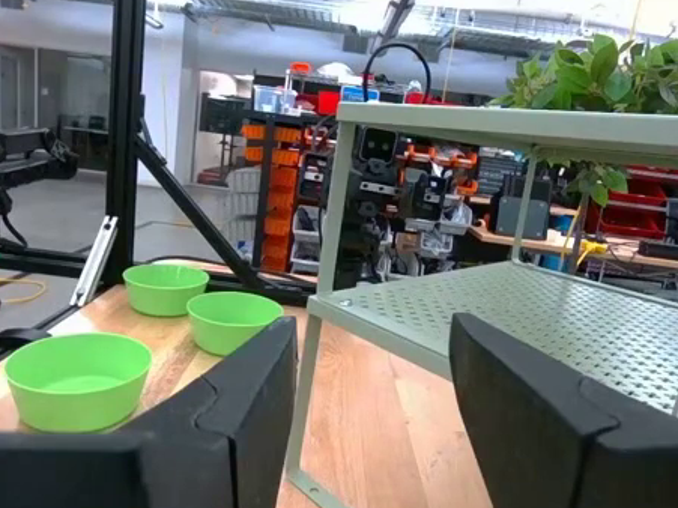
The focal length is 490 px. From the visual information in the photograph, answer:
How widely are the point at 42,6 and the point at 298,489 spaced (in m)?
5.836

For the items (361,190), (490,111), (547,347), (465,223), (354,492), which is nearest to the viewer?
(490,111)

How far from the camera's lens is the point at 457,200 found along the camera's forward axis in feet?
8.979

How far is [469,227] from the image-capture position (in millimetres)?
2751

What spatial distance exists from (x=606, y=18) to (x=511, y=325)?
5.588 metres

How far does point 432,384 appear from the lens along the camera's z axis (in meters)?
0.593

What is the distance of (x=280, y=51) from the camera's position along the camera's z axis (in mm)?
5001

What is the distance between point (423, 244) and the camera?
273.3 cm

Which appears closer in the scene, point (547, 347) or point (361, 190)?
point (547, 347)

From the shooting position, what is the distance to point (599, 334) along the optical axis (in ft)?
1.208

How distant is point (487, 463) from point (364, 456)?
37.5cm

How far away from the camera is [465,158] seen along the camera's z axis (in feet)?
8.931

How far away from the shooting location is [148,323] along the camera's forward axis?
65.1cm

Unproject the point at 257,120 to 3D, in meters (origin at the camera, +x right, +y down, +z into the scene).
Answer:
(-0.536, -0.875, 3.168)

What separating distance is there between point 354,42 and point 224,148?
1.729 meters

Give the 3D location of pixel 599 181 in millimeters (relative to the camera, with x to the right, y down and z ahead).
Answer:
(334, -94, 632)

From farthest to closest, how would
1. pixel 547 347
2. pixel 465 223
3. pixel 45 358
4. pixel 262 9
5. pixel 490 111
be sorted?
pixel 262 9 → pixel 465 223 → pixel 45 358 → pixel 547 347 → pixel 490 111

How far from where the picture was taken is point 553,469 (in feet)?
0.219

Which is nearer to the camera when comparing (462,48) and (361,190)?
(361,190)

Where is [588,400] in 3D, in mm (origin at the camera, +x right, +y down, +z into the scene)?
(34, 20, 67)

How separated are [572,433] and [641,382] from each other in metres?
0.275

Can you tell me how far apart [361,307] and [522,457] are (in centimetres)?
27.1

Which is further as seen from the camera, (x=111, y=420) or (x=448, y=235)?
(x=448, y=235)
